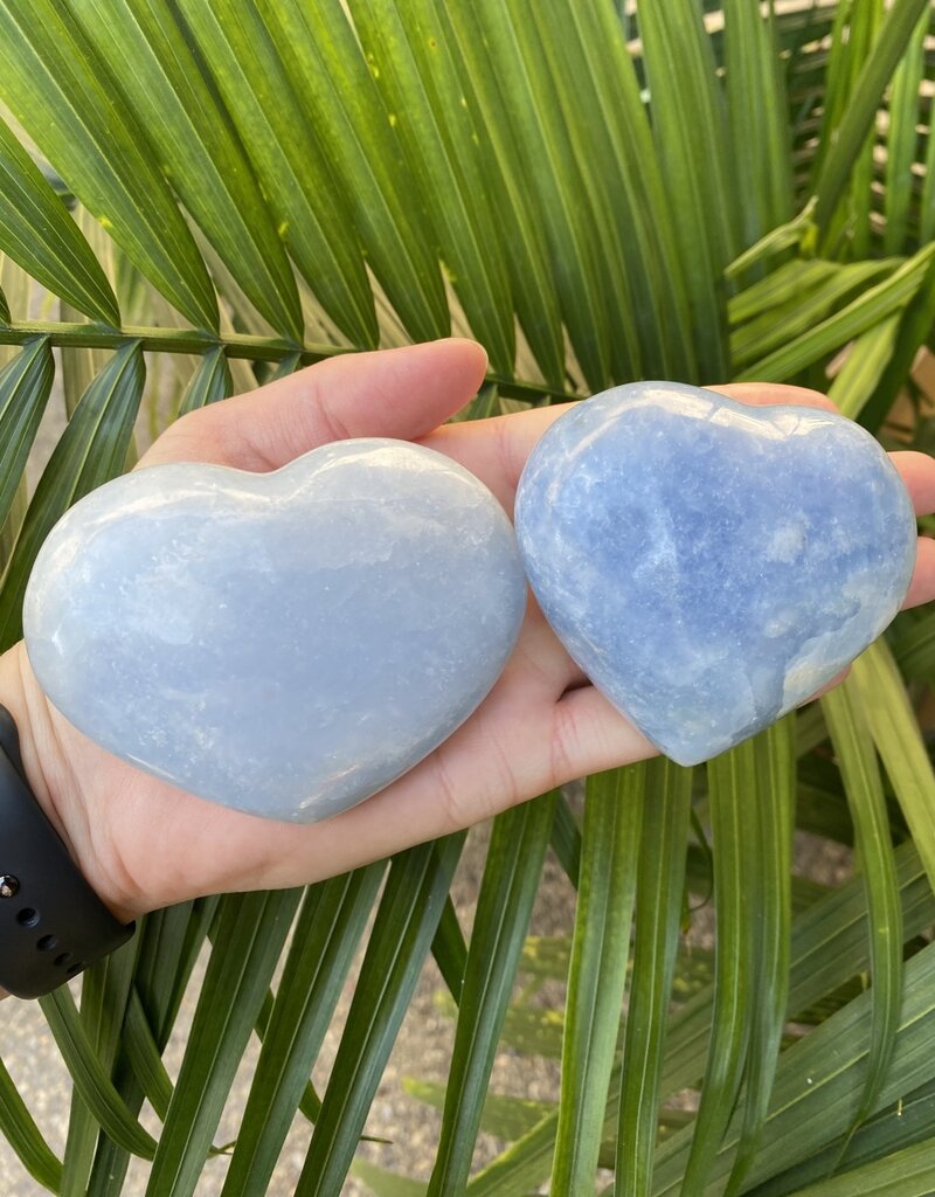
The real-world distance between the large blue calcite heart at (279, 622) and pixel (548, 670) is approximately 6.5cm.
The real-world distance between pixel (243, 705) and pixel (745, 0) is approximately 20.8cm.
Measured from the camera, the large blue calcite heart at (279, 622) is 26.2cm away.
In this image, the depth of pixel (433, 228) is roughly 31.1cm.
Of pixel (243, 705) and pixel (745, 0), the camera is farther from pixel (745, 0).
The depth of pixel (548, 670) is 30.0cm.
